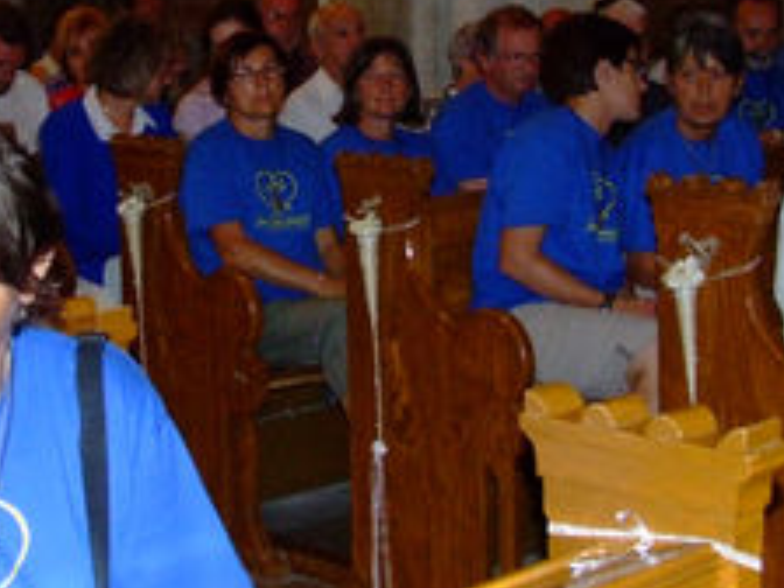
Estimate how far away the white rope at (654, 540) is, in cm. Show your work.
Endpoints: (549, 543), (761, 552)
Actual span: about 26.6 cm
Span in the image = sqrt((761 - 549)^2 + (552 - 543)^2) = 212 px
Focal length: about 1800 px
Distance = focal length * actual span / span in the image = 1800 * 26.6 / 212 = 225.8 cm
